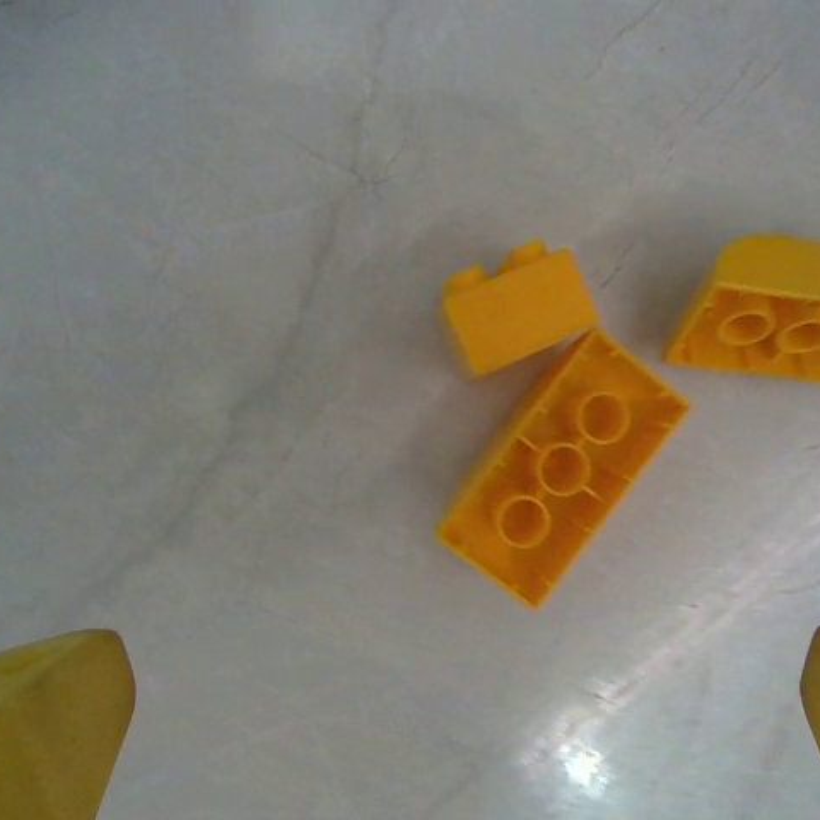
how far is the yellow-orange studded plastic brick @ x=795, y=308 off the gripper line vertically in the hand cam
[A] up by 2.4 cm [B] down by 2.4 cm
Answer:
A
Project the fingertip-to-yellow-orange studded plastic brick @ x=795, y=308 vector onto the approach axis: how long is it?
[A] 5.2 cm [B] 3.0 cm [C] 8.9 cm
Answer:
C
left or right of the gripper, the yellow-orange studded plastic brick @ x=795, y=308?
[A] left [B] right
Answer:
B
